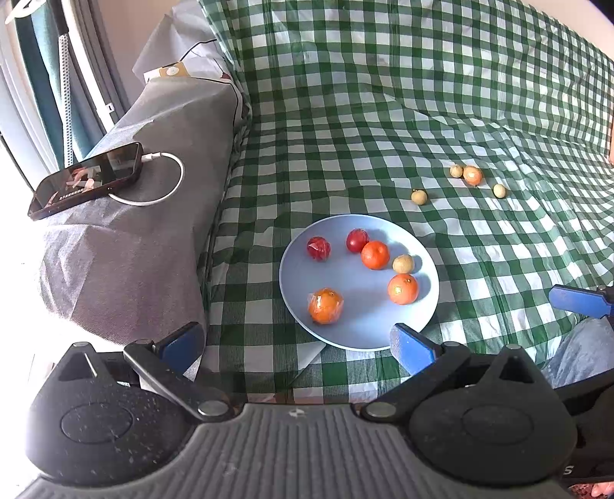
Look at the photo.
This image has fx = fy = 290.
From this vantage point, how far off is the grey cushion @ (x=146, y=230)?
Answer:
Approximately 25.2 centimetres.
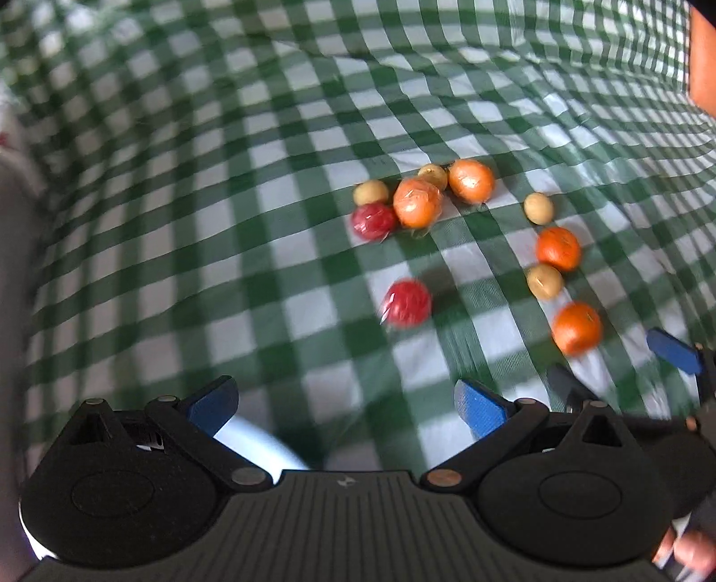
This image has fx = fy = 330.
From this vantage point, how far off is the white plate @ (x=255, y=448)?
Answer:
Approximately 16.9 centimetres.
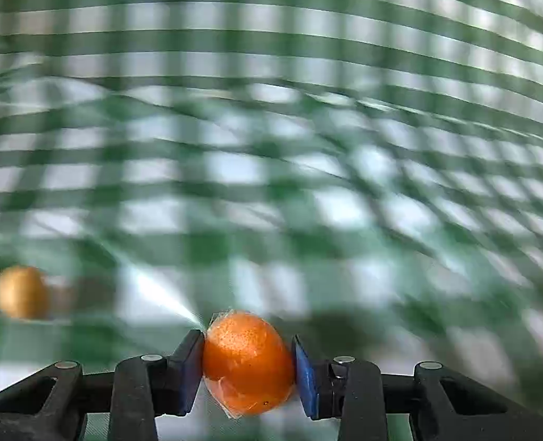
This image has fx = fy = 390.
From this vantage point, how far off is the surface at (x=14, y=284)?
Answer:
Approximately 14.7 centimetres.
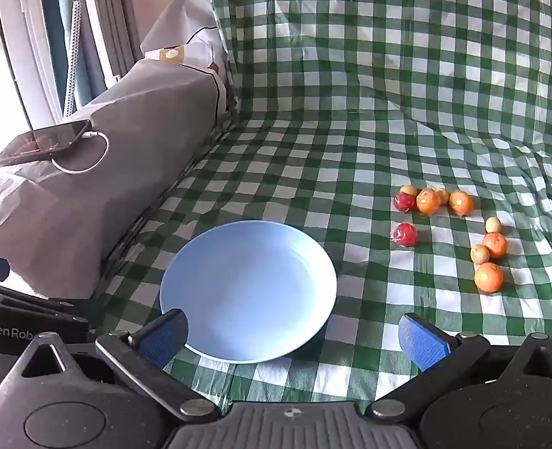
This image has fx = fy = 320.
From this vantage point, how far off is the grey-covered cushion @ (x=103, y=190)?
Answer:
Approximately 36.9 centimetres.
